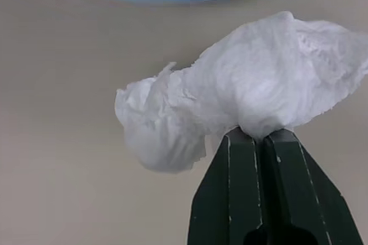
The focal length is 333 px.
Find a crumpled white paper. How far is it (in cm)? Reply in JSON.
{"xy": [255, 80], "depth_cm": 8.8}
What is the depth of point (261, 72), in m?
0.09
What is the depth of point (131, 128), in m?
0.10
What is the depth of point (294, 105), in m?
0.09
